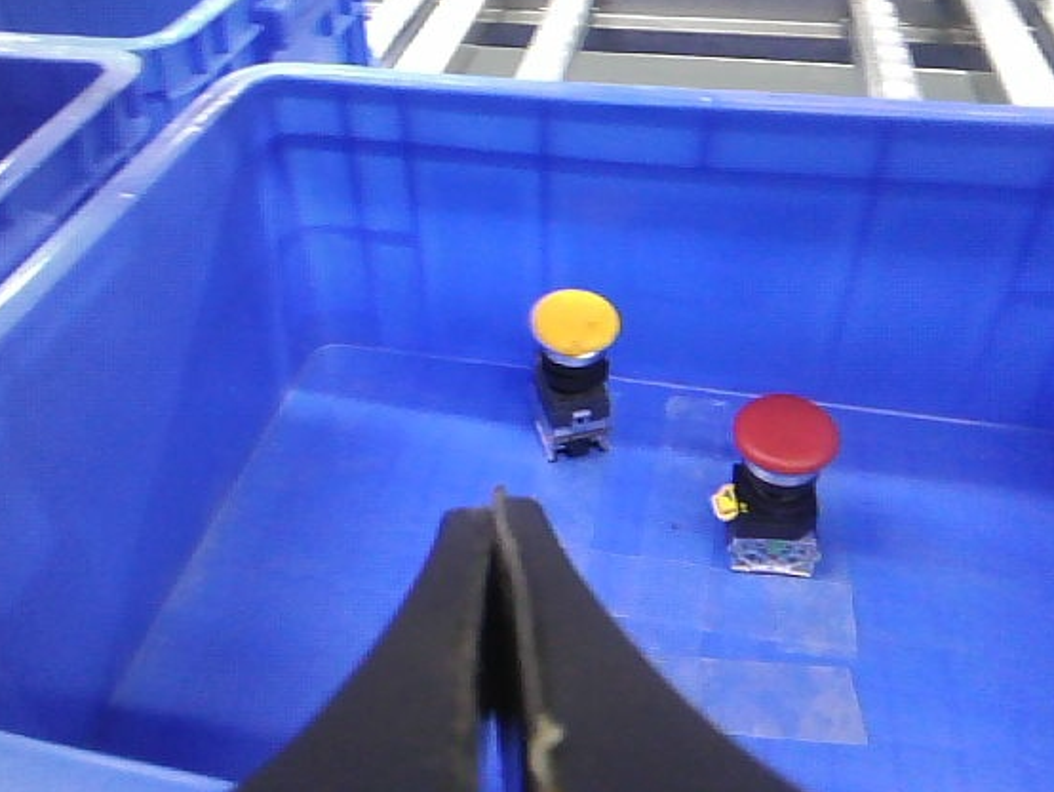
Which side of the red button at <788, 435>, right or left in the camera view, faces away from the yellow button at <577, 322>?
right
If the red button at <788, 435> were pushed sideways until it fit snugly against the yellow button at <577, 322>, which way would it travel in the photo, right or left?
left
